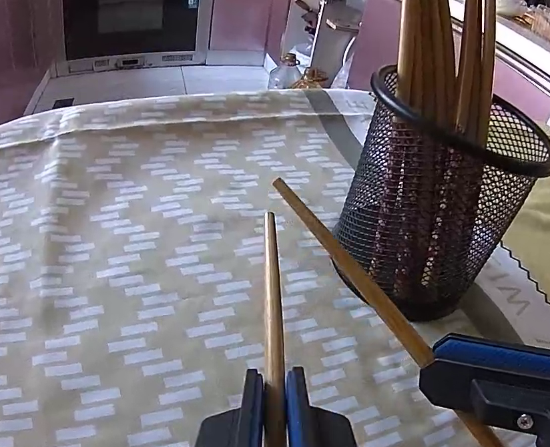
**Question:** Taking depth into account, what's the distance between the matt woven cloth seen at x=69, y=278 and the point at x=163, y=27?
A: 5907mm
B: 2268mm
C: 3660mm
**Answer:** B

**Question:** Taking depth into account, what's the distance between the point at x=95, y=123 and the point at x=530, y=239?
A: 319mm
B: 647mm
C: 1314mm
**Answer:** A

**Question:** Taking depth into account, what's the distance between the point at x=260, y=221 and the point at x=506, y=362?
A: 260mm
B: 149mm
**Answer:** B

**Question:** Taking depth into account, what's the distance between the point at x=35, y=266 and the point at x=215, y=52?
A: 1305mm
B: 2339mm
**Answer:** B

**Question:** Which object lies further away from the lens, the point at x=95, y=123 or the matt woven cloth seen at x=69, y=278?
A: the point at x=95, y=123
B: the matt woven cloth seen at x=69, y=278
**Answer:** A

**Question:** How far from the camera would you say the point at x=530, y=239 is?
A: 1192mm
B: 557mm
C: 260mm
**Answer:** C

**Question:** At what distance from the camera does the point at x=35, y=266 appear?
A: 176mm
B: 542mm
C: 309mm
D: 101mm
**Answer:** A

